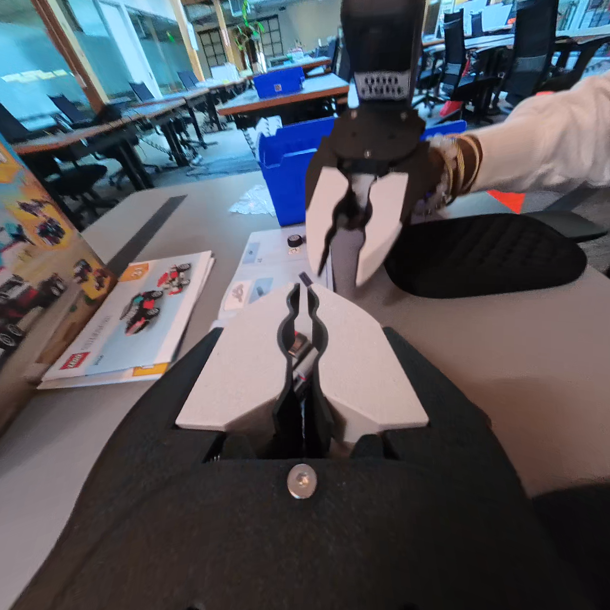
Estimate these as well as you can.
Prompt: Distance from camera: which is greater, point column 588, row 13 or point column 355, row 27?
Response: point column 588, row 13

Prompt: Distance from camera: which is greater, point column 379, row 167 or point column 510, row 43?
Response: point column 510, row 43

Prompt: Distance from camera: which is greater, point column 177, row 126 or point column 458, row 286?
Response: point column 177, row 126

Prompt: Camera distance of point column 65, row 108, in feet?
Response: about 9.5 feet

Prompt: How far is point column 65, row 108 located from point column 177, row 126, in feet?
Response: about 3.9 feet

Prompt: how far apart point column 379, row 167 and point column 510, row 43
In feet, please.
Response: about 12.6 feet

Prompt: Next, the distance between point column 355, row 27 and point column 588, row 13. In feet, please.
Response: about 21.6 feet

